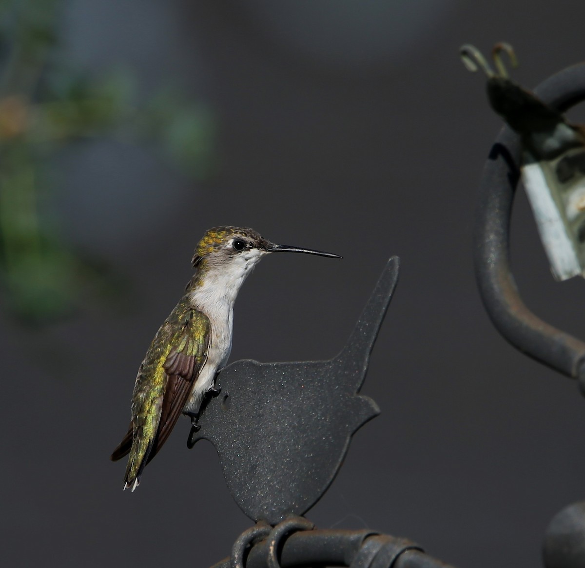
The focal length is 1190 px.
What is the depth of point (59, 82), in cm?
25.1
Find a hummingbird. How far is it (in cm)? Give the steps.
Position in the image: (192, 342)
Opposite edges: (124, 488), (250, 230)
Apparent size = √((250 - 124)² + (488 - 230)²) = 287 px
Real size ≈ 7.0 cm
Distance from the camera = focal length × real size / apparent size = 1190 × 7.0 / 287 = 29.0 cm
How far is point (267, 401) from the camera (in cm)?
20.5
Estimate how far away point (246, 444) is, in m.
0.206
